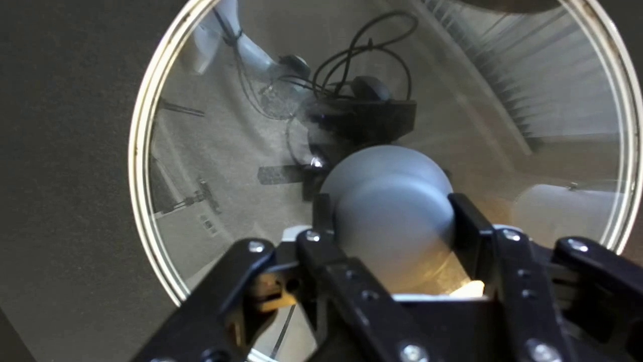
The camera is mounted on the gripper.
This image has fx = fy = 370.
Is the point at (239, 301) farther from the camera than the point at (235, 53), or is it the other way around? point at (235, 53)
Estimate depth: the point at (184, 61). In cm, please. 19.8
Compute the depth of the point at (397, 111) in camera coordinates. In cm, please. 20.7
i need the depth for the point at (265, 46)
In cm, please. 19.5
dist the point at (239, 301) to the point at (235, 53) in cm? 14.5
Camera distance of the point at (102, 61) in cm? 19.6
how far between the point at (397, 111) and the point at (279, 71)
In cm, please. 6.9
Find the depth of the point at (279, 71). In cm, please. 20.0
